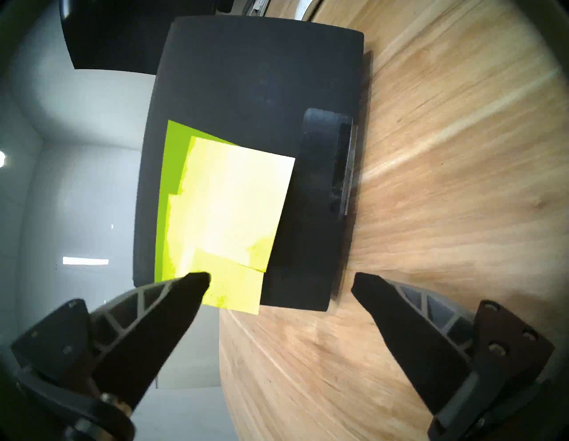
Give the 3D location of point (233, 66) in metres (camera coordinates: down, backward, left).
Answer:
(-0.110, -0.145, 0.036)

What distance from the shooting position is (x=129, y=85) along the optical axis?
4.894ft

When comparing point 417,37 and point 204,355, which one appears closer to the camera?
point 417,37

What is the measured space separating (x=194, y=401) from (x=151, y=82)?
116.06 inches

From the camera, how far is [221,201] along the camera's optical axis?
0.483 feet

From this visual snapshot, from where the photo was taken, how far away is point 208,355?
2.37 metres

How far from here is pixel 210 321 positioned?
247.0cm

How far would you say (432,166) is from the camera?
0.354 feet

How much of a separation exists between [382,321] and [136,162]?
3080 millimetres

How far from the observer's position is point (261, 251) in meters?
0.14

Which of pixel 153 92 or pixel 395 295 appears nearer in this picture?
pixel 395 295

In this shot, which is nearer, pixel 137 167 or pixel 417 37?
pixel 417 37

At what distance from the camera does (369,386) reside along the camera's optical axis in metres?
0.13

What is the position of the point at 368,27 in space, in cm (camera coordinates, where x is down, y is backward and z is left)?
(-16.6, -15.9, -7.5)

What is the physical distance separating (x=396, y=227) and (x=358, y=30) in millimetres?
186

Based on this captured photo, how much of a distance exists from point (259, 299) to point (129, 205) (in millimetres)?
2829

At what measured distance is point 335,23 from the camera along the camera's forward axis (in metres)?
0.21

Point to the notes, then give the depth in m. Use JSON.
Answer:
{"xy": [225, 209], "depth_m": 0.147}
